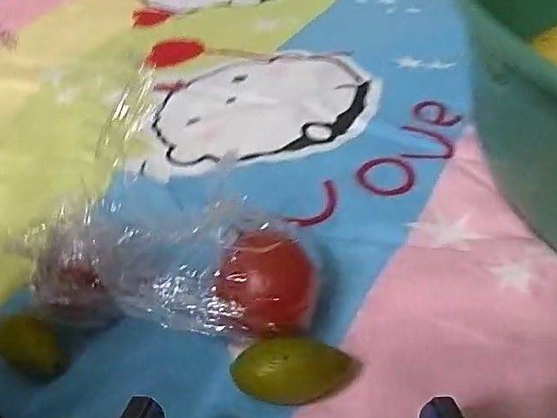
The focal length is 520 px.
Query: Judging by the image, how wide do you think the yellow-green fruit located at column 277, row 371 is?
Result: around 0.018 m
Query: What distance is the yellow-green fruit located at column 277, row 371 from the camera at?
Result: around 0.137 m
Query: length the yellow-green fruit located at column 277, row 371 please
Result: around 0.034 m
